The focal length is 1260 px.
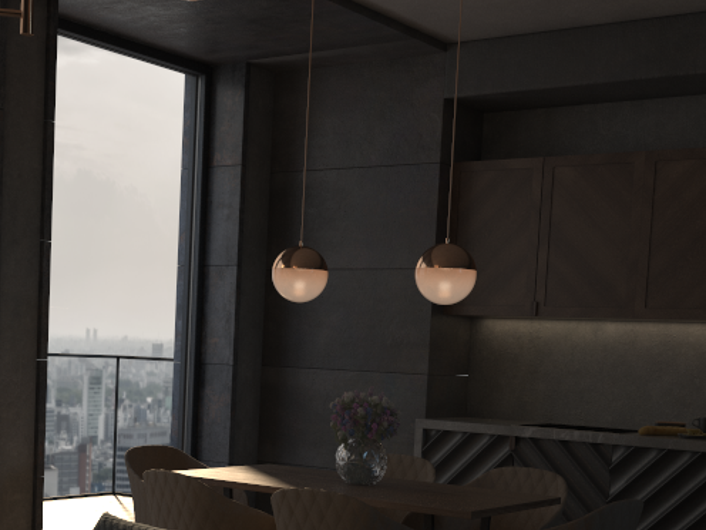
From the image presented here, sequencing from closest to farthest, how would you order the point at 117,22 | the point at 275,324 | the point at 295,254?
the point at 295,254 < the point at 117,22 < the point at 275,324

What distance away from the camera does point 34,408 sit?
20.6ft

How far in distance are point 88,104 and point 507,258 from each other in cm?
247

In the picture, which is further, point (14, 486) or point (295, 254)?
point (14, 486)

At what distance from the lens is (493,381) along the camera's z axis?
7571 millimetres

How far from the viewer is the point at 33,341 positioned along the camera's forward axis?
248 inches

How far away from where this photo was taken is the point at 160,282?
751cm

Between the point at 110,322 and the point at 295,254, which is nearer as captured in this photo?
the point at 295,254

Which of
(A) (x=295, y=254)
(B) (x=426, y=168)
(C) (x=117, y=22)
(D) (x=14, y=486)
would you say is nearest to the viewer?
(A) (x=295, y=254)

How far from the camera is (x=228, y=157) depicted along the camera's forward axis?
7.75m

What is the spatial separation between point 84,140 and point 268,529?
10.2 ft

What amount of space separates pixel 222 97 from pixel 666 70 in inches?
103

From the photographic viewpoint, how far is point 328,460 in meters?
7.58

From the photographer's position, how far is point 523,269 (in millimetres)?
7158

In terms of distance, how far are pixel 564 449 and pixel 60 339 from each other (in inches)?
109

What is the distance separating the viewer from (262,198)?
7.92 meters

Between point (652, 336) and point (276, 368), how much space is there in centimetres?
226

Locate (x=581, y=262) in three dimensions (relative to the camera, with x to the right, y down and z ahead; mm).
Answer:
(1223, 1, 6980)

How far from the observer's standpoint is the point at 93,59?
7074 millimetres

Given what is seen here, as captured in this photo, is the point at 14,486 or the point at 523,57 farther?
the point at 523,57

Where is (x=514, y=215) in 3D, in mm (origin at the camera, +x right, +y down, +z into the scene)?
(891, -259, 7218)

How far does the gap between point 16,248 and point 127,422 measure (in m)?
1.48

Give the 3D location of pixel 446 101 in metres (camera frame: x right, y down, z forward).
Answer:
(0.52, -0.90, 7.39)
